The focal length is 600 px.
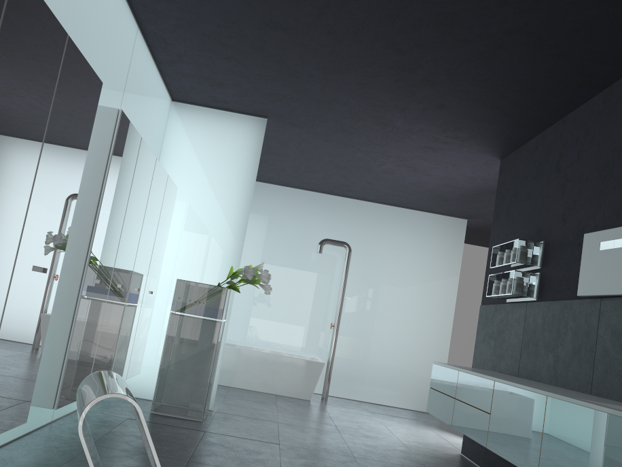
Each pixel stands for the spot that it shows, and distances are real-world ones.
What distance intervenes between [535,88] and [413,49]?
1.29 metres

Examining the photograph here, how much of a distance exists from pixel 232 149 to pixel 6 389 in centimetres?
497

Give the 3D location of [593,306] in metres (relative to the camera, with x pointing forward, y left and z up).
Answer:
(5.00, -2.33, -0.60)

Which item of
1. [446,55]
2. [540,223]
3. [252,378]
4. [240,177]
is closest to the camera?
[446,55]

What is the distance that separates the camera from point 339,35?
5.36 meters

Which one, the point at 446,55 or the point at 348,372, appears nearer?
the point at 446,55

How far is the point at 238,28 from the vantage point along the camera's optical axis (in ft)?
18.2

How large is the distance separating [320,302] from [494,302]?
464 cm

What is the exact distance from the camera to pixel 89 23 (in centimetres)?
461

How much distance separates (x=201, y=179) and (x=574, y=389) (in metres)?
4.90

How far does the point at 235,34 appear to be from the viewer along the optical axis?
18.6ft

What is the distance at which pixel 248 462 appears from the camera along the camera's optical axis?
16.8ft

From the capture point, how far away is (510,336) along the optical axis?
6570 millimetres

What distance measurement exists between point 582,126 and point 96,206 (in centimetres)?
450

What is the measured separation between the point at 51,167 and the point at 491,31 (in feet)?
11.5

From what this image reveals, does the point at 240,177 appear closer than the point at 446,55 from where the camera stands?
No

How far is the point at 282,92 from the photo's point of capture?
691 cm

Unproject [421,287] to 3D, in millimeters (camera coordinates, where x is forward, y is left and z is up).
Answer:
(11583, -2116, -1031)

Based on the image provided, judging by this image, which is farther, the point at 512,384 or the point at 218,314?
the point at 218,314

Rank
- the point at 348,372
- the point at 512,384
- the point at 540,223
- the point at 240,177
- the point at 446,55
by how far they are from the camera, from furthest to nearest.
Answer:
the point at 348,372
the point at 240,177
the point at 540,223
the point at 446,55
the point at 512,384

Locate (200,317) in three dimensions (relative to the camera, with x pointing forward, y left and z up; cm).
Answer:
(669, 123, -94)

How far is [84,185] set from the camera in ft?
14.4

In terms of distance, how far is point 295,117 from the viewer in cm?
768
